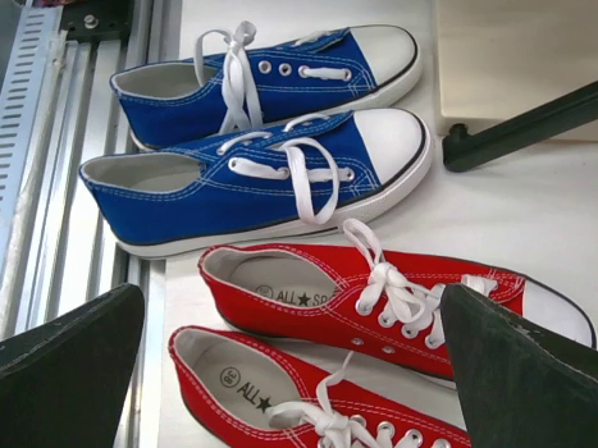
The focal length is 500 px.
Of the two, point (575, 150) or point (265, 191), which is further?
point (575, 150)

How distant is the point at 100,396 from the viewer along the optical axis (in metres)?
0.119

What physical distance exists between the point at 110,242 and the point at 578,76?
40.0 centimetres

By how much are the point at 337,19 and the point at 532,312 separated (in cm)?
33.1

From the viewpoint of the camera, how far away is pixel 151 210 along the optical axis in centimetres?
34.8

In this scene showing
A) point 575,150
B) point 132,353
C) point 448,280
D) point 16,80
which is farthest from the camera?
point 16,80

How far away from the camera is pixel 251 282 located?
34.8cm

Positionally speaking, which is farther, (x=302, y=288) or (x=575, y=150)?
(x=575, y=150)

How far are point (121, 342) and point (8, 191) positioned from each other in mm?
356

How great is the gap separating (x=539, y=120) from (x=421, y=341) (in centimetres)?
17.6

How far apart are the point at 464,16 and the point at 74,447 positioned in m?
0.459

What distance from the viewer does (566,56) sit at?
0.417m

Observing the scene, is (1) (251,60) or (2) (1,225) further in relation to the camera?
(2) (1,225)

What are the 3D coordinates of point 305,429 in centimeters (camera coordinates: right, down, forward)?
(0.3, 11.1, 26.8)

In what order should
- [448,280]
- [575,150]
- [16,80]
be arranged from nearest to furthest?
[448,280] < [575,150] < [16,80]

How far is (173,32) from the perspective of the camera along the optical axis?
0.501 metres

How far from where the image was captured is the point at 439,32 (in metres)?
0.444

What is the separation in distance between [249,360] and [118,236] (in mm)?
138

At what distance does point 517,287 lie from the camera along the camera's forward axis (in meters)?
0.316

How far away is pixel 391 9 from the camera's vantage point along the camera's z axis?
1.616 ft

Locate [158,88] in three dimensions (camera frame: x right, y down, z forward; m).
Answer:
(-0.106, -0.102, 0.380)

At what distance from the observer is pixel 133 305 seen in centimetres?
14.4

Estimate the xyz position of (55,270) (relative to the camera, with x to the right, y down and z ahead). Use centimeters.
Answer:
(-18.9, 3.6, 38.8)
